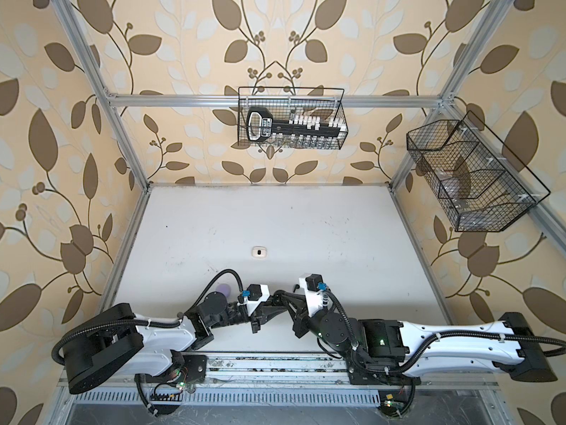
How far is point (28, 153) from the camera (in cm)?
64.5
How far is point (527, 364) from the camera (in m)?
0.431
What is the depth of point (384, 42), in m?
0.799
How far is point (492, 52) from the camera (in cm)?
76.0
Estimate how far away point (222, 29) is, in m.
0.780
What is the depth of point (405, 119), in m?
1.001
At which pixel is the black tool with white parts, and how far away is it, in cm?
(261, 127), 85.7 cm
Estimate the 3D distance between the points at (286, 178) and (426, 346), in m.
0.872
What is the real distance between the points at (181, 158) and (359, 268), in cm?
85.6
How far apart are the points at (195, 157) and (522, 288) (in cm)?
114.1
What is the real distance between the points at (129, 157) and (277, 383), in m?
1.014
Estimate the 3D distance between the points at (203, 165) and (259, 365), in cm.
81.2
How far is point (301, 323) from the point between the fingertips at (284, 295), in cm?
11.1
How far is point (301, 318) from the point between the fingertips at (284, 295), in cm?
11.2
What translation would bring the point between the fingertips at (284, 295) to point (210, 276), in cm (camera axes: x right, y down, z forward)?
-19.8, -4.3, 2.9
